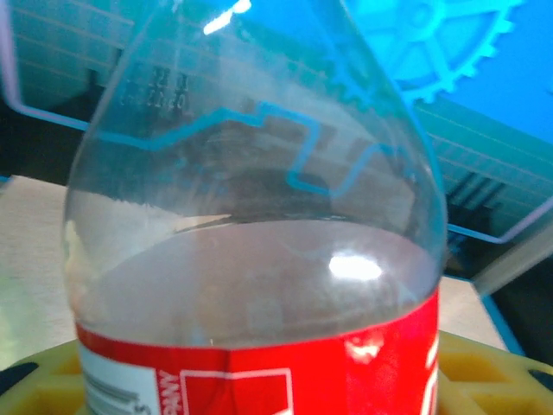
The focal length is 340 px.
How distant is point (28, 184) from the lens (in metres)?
0.608

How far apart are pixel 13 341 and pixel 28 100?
14.00 inches

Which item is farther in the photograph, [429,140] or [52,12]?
[429,140]

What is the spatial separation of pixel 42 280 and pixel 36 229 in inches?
4.02

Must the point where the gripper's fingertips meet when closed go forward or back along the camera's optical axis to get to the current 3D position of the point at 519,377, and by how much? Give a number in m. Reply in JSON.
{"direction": "back", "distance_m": 0.035}

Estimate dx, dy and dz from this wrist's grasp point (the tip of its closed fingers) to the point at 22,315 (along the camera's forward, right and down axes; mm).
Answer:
(367, -352, 115)

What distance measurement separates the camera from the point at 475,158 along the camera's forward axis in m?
0.651

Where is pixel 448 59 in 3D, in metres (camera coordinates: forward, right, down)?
(0.515, 0.267, -0.228)

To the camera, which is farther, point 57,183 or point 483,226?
point 483,226

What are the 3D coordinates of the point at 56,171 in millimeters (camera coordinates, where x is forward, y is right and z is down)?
(617, -407, -65)

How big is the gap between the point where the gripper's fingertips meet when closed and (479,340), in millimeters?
873

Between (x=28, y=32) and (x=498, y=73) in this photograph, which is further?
(x=498, y=73)

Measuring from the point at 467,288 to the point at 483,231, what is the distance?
18.6 cm

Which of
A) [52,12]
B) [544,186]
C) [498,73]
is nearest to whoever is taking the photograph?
[52,12]

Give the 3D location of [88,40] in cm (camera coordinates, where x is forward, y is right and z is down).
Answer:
(46.6, -26.3, -23.3)

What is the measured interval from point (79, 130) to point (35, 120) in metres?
0.066

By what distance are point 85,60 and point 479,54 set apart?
0.593m

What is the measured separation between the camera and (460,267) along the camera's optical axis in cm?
90.2

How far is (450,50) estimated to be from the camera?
1.661 feet

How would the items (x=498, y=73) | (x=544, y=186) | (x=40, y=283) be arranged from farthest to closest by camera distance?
(x=544, y=186) > (x=498, y=73) > (x=40, y=283)

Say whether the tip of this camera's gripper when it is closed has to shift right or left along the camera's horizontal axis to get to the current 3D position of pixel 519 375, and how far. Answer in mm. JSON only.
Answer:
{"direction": "right", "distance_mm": 42}

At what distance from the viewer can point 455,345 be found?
0.226ft

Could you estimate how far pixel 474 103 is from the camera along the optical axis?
0.569 m

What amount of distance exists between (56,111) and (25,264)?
9.63 inches

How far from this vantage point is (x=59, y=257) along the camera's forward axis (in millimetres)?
537

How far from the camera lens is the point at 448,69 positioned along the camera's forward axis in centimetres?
52.7

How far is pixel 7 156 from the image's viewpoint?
0.589 metres
